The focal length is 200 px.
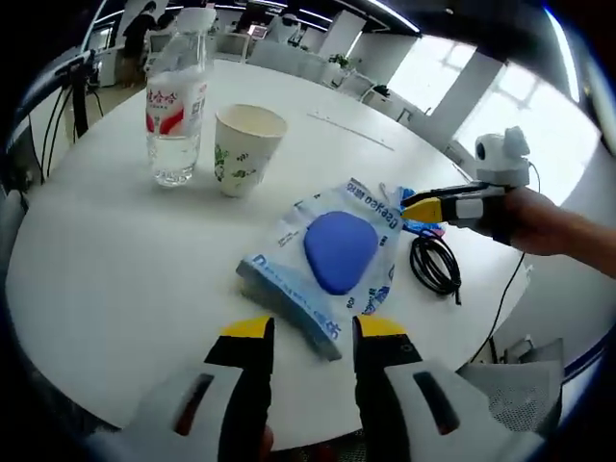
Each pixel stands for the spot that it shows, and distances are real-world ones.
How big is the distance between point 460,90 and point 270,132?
344.3cm

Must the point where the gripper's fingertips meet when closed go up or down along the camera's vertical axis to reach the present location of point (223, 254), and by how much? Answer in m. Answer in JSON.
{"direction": "up", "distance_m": 0.030}

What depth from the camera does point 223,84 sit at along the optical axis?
411 mm

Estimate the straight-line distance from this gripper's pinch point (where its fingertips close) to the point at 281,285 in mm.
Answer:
27

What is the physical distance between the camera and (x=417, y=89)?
9.281 feet

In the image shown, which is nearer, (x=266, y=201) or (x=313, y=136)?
(x=266, y=201)

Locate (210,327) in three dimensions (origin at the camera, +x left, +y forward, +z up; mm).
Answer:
(73, 117, -69)

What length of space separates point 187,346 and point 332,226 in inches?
6.87

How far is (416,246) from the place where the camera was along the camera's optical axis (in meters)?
0.274

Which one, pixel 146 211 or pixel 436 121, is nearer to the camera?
pixel 146 211

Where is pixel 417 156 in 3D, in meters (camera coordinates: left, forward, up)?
(-0.401, 0.683, 0.285)

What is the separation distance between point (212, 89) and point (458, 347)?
0.696 m

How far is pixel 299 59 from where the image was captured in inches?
32.69

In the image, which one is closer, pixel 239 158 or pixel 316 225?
pixel 239 158

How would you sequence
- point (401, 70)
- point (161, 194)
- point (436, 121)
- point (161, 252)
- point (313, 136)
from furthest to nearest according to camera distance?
point (401, 70)
point (436, 121)
point (313, 136)
point (161, 194)
point (161, 252)

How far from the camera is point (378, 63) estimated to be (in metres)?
3.759

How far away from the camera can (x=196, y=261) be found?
142 millimetres

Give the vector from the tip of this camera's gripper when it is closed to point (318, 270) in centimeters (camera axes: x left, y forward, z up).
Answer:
(-0.6, 4.8, 1.5)

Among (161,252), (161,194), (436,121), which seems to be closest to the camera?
(161,252)

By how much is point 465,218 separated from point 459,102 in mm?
3238

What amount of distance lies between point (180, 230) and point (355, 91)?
8.944 feet

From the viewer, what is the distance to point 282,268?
157 mm

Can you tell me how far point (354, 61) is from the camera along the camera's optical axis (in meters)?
4.531

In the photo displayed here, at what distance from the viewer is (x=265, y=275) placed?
0.136 m

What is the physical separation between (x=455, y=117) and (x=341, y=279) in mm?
3249

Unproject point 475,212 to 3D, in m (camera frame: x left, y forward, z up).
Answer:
(-0.177, 0.170, 0.019)

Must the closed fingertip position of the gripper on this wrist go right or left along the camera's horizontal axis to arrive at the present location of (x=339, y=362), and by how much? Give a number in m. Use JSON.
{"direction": "right", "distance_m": 0.023}
